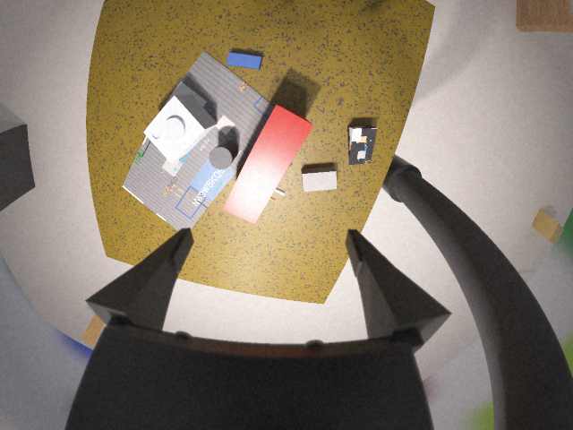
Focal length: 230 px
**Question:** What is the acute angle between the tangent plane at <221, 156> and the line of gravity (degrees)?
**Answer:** 90

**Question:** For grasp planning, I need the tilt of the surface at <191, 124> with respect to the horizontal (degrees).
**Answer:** 1

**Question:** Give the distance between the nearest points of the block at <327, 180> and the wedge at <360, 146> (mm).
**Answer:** 33

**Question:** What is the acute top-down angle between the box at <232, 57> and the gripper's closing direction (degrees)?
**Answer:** 13

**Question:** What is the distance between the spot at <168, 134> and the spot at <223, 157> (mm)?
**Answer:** 102

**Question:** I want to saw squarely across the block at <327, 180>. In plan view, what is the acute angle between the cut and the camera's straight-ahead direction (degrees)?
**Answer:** 6

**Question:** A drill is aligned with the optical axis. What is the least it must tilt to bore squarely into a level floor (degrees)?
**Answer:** 30

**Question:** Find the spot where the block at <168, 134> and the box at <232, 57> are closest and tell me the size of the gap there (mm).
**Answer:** 89

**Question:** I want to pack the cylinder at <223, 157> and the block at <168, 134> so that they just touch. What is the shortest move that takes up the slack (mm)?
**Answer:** 33

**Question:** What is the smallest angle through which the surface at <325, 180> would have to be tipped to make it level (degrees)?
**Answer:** 0

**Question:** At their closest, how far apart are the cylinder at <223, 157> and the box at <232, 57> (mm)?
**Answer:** 143

